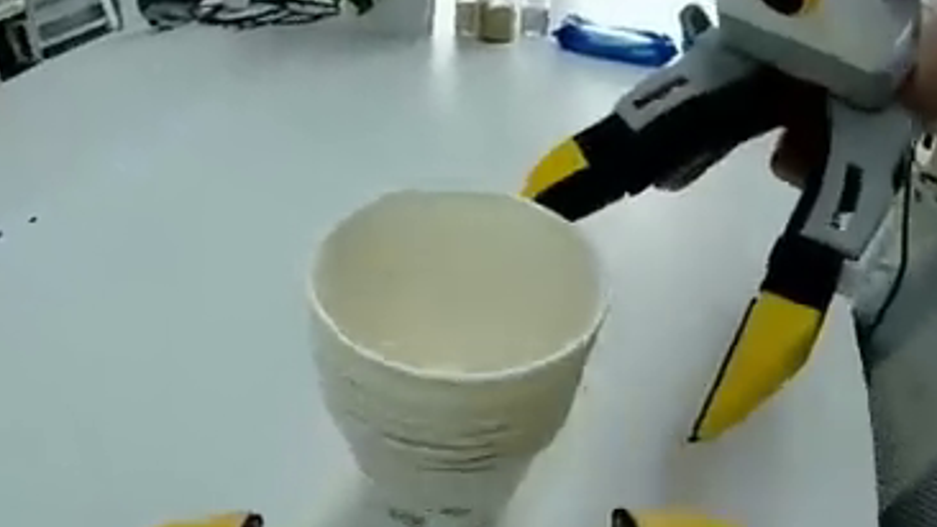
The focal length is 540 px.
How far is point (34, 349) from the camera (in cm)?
25.1
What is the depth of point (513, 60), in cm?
65.1
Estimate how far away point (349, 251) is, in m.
0.148
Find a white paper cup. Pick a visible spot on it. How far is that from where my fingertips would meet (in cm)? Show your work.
Where the fingertips would meet: pixel (422, 470), depth ~ 12.4 cm
White paper cup: pixel (456, 300), depth ~ 16.5 cm
Forward = object depth - fingertip depth = 16.5 - 12.4 = 4.1 cm
Right of the fingertips ~ 1.0 cm
Down from the fingertips ~ -3.9 cm
Straight-line distance = sqrt(forward**2 + right**2 + down**2) = sqrt(4.1**2 + 1.0**2 + (-3.9)**2) = 5.7 cm
